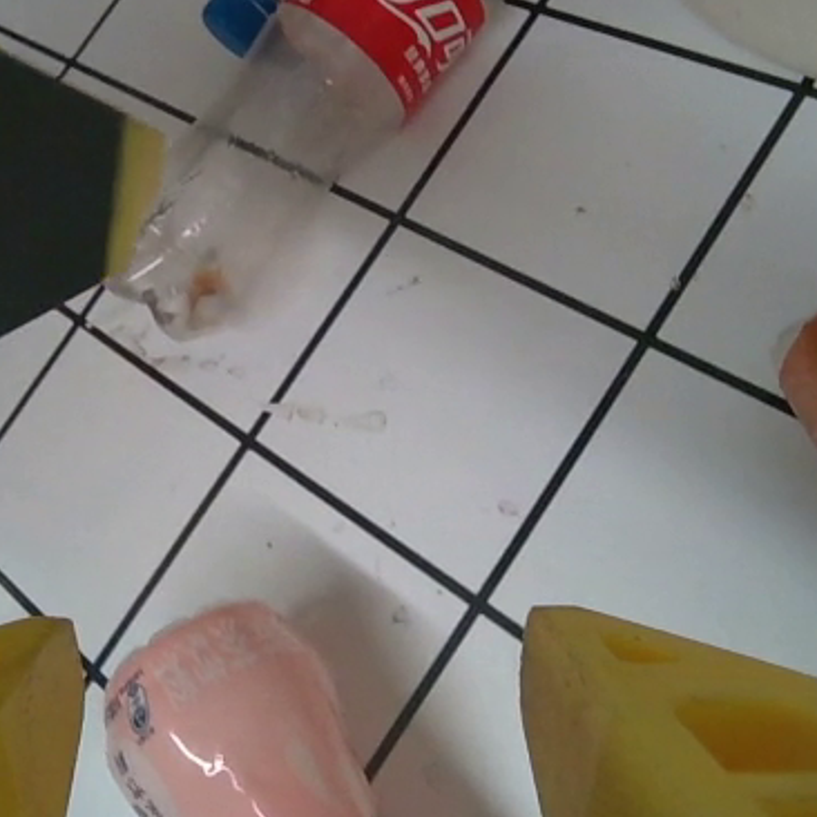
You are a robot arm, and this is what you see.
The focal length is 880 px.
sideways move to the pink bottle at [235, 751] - left by 1.3 cm
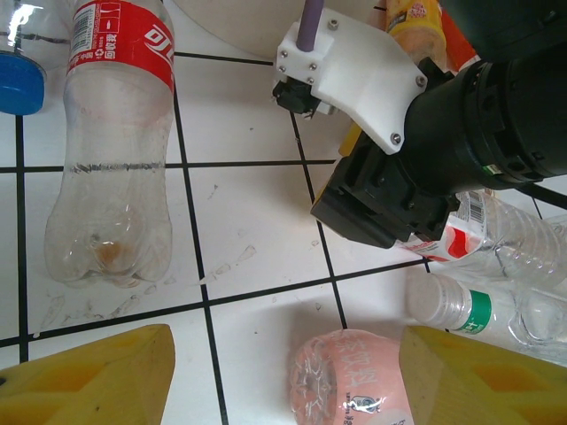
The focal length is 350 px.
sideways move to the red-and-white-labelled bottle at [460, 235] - right by 13.1 cm
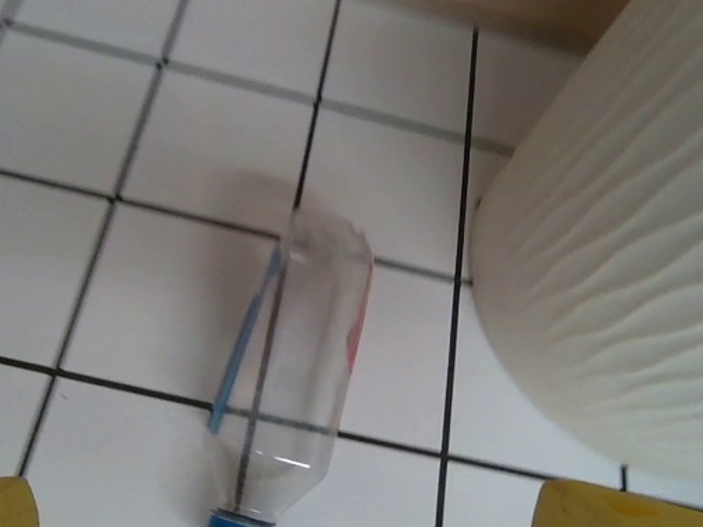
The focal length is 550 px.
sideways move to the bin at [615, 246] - right by 12.2 cm
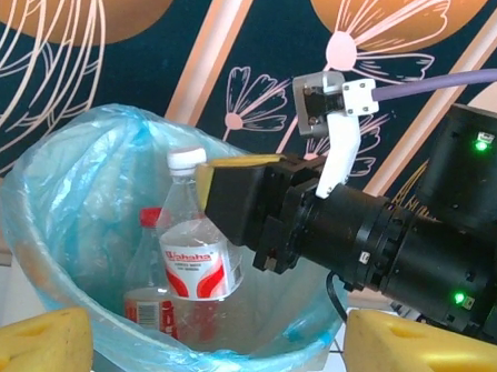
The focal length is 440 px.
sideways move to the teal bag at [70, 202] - left by 12.2 cm
